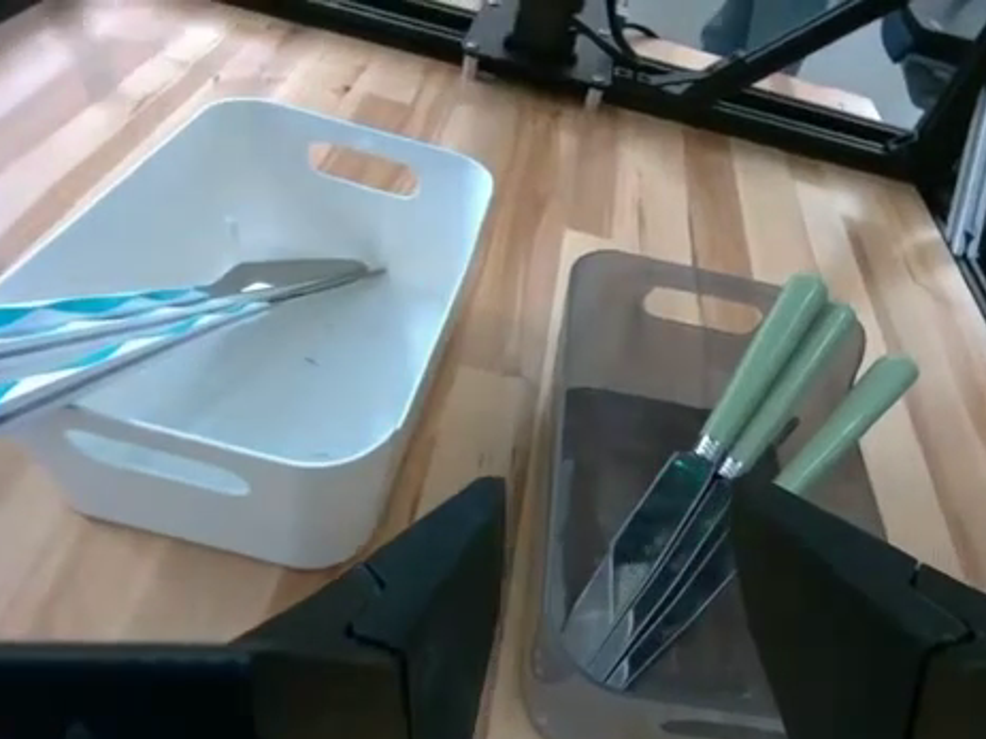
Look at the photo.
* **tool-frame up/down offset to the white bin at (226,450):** 3.0 centimeters down.
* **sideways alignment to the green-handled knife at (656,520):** 2.5 centimeters right.
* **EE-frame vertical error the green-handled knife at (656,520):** 8.2 centimeters down.
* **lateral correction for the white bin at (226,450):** 10.9 centimeters left.
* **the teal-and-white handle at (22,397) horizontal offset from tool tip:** 16.3 centimeters left.
